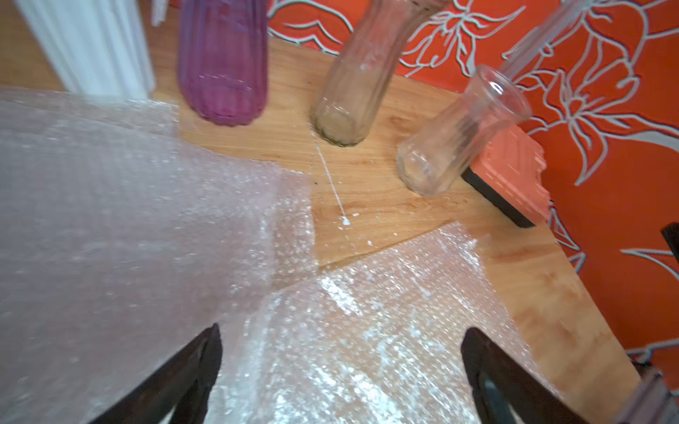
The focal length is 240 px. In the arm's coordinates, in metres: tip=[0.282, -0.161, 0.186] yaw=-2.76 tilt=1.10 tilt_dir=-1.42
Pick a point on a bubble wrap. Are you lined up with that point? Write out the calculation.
Bubble wrap: at (354, 339)
Spot straight below the gripper: (271, 357)
Error right in the image ≈ 0.087 m
Error up in the image ≈ 0.017 m
Image right, in the arm's axes = (cos(yaw), sin(yaw)) = (cos(-2.76), sin(-2.76)) = (-0.928, -0.372)
Image up, in the arm's axes = (-sin(yaw), cos(yaw)) = (0.372, -0.928)
Move = error right × image right + error up × image up = 0.087 × (-0.928, -0.372) + 0.017 × (0.372, -0.928) = (-0.074, -0.048) m
Target = tip + move = (0.282, -0.161) + (-0.074, -0.048) = (0.208, -0.209) m
Distance to move = √((-0.074)² + (-0.048)²) = 0.088 m
Lined up (within 0.02 m)? 0.088 ≥ 0.02, so no
